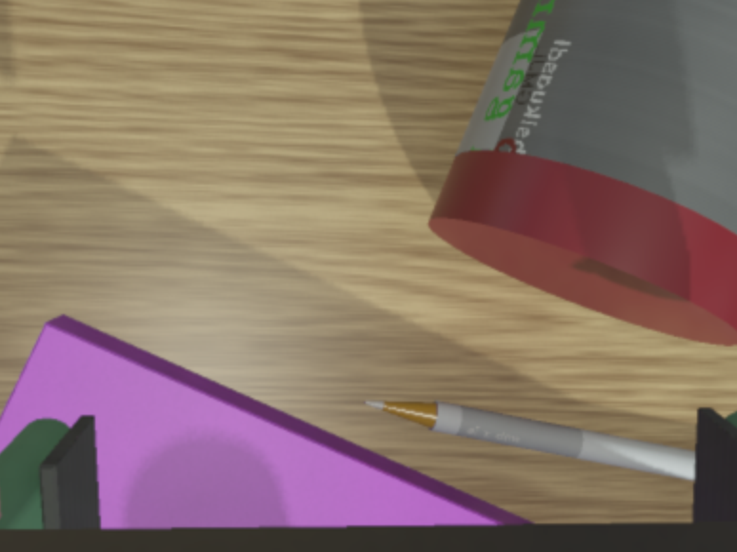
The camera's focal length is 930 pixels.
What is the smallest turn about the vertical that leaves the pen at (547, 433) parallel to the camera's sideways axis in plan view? 12°
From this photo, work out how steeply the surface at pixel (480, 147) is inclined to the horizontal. 77°
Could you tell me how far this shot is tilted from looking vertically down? 12°
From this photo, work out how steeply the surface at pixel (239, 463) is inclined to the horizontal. 0°
